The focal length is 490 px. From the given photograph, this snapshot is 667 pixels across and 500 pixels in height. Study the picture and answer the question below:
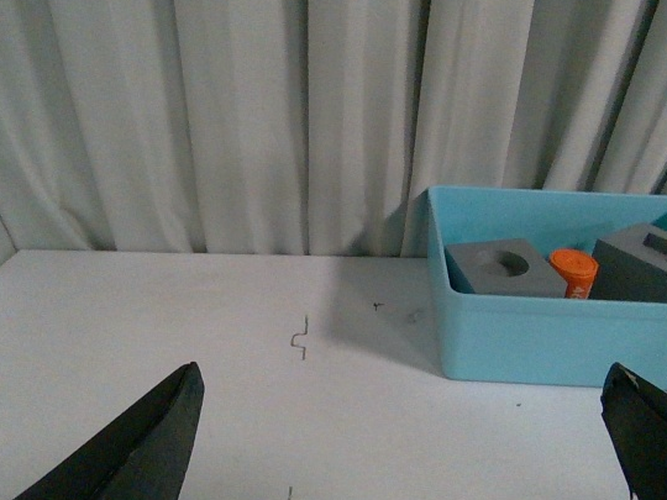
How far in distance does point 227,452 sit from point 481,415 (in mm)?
220

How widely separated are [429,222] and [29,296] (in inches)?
18.73

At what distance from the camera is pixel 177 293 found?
58.2 centimetres

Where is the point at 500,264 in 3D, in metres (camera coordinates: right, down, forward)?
(0.170, 0.015, 0.495)

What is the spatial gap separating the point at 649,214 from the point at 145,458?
667mm

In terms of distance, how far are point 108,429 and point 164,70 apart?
20.95 inches

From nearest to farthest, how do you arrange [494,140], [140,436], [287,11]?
[140,436] → [287,11] → [494,140]

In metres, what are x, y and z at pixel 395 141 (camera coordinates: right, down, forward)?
(0.071, -0.123, 0.564)

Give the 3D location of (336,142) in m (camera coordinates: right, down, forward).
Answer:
(0.004, -0.121, 0.561)

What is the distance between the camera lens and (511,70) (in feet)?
1.717

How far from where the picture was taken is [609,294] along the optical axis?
0.526 meters

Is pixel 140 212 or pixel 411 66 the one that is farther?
pixel 140 212

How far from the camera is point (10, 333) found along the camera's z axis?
20.53 inches

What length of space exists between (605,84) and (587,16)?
75 millimetres

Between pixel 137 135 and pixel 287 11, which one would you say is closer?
pixel 287 11

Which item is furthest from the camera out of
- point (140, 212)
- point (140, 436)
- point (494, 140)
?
point (140, 212)

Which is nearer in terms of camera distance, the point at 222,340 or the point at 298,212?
the point at 222,340

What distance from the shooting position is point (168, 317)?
1.787 feet

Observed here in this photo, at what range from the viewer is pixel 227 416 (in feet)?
1.402

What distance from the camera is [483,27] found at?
499 mm

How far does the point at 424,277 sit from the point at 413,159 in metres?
0.145

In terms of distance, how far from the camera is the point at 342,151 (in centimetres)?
56.7

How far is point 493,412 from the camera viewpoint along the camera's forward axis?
0.431 metres
